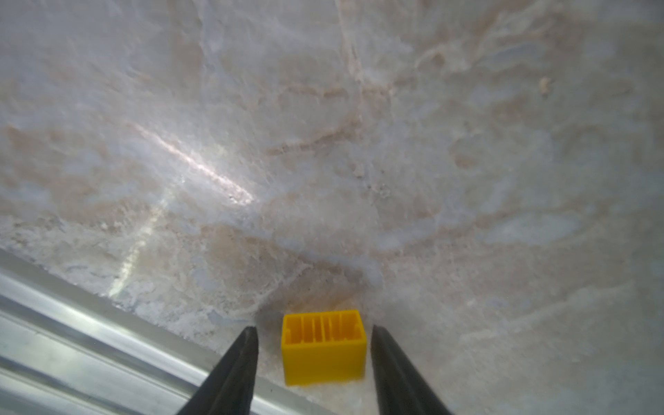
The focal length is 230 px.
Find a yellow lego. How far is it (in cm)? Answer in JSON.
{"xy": [323, 339], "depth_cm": 8.6}
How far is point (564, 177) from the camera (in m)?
0.087
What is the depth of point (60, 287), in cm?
9.0
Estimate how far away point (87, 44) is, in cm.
6.7
